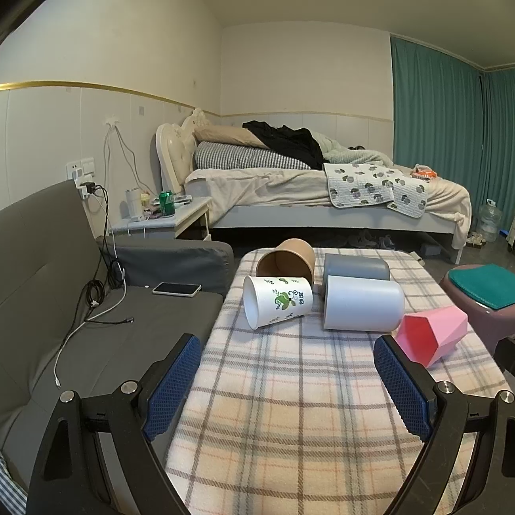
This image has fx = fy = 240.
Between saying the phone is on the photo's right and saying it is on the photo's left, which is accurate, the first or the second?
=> The second.
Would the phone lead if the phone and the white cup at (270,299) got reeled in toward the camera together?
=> No.
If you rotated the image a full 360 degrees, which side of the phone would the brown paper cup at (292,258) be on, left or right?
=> Right.
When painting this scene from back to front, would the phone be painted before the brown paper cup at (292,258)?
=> Yes.
